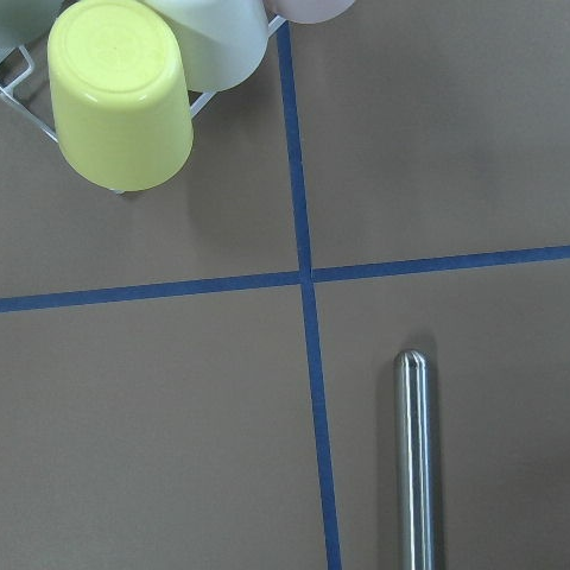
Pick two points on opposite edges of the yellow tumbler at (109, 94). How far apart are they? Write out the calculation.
Physical size ≈ 6.2 cm
Opposite edges: (53, 102), (186, 85)
Size in the image = sqrt((186 - 53)^2 + (102 - 85)^2) = 134 px
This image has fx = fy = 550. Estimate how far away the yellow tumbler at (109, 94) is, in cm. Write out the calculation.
Depth = focal length * physical size / size in the image = 550 * 6.2 / 134 = 25.4 cm
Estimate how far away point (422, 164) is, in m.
0.409
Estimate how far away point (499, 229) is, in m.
0.410
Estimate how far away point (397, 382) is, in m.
0.395
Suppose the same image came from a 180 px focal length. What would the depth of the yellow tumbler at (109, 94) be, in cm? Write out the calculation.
Depth = focal length * physical size / size in the image = 180 * 6.2 / 134 = 8.3 cm
